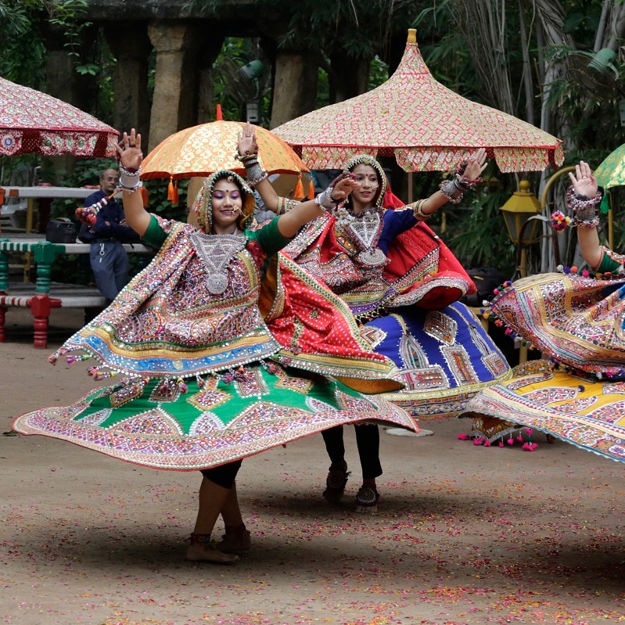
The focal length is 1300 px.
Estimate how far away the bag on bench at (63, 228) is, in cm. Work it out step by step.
Opposite edges: (46, 230), (77, 230)
Real span ≈ 32.9 cm
Span in pixels = 77 - 46 = 31 px
Distance = focal length · real span / span in pixels = 1300 · 32.9 / 31 = 1379.7 cm
